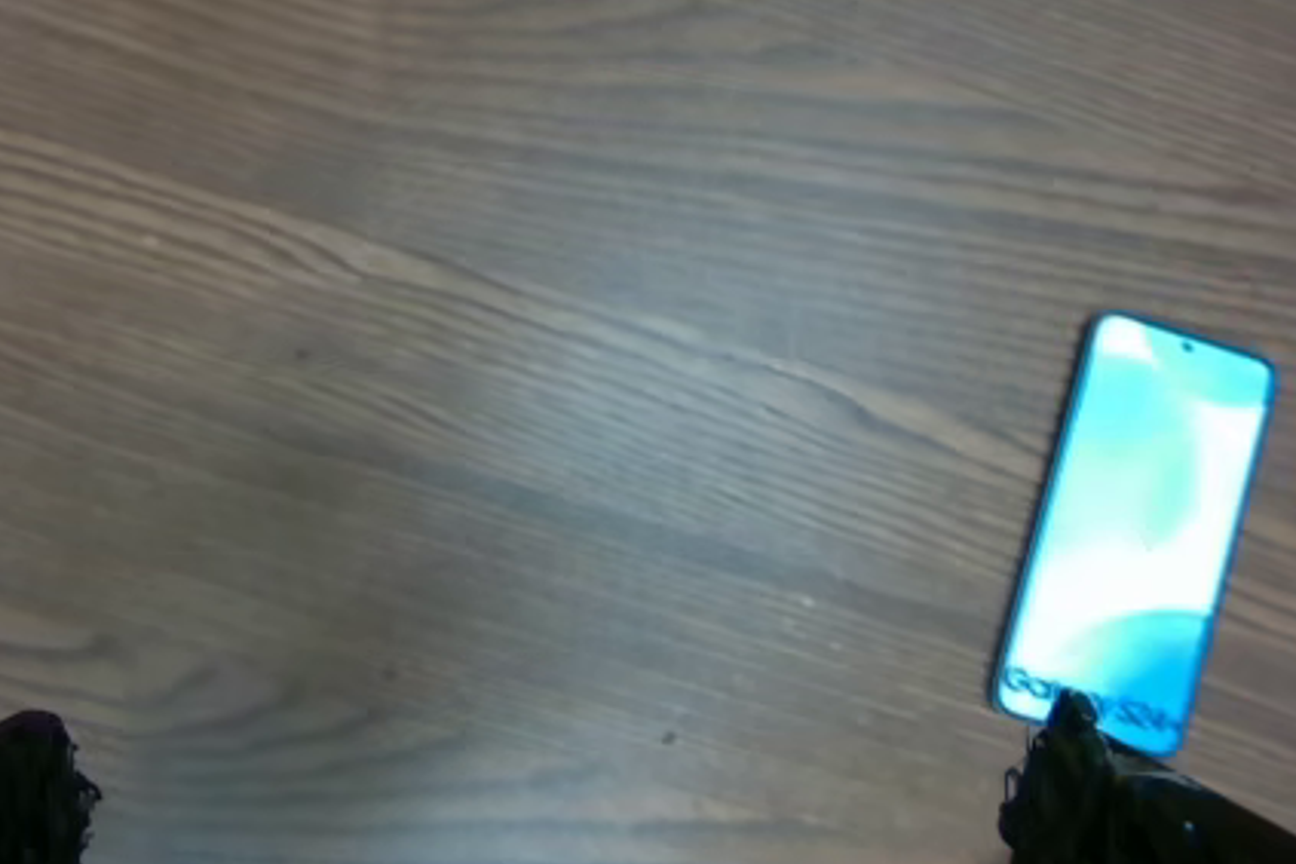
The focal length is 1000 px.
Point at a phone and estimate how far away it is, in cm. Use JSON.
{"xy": [1125, 568], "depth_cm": 37.3}
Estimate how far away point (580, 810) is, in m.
0.36
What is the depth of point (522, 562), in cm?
36.2
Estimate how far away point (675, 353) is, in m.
0.37
